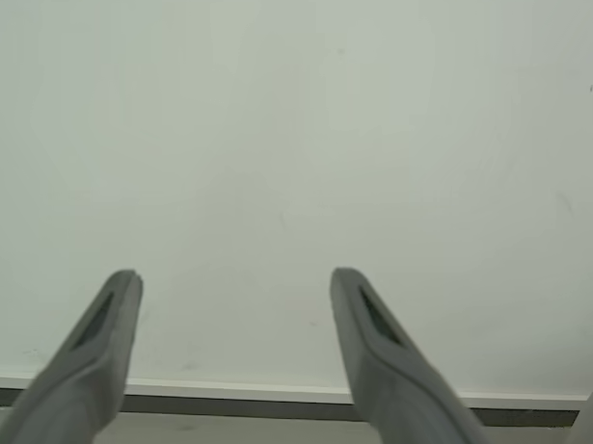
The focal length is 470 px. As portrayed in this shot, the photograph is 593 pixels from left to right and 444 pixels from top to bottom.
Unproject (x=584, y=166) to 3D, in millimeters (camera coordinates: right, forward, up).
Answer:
(421, 753, 81)

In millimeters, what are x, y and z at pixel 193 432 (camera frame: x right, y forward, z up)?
(-172, 765, -361)

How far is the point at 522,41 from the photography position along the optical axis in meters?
0.675

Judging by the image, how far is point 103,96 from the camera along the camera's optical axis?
0.603m

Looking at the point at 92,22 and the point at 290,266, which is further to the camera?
the point at 290,266

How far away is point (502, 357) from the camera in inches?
33.82

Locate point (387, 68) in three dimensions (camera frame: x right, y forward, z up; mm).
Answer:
(118, 656, 202)

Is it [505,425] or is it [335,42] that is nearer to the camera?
[335,42]

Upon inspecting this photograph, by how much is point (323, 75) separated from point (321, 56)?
2.4 centimetres

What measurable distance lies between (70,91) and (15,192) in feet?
0.550

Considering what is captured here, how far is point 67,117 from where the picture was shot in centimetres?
60.2

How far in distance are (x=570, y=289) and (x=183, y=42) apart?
720 millimetres

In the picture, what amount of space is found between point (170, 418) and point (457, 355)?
0.510 meters

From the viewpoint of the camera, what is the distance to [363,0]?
0.622m

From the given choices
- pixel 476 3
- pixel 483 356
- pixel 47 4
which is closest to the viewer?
pixel 47 4

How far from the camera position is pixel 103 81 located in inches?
23.51

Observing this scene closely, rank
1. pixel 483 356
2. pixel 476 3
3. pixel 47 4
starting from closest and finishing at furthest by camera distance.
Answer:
pixel 47 4 < pixel 476 3 < pixel 483 356

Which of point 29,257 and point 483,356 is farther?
point 483,356

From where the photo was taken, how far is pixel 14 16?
1.816ft

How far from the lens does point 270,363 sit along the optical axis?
0.789 metres

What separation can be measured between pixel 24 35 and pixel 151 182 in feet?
0.813

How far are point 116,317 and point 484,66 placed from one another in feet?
2.278

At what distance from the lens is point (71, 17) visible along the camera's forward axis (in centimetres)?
56.6
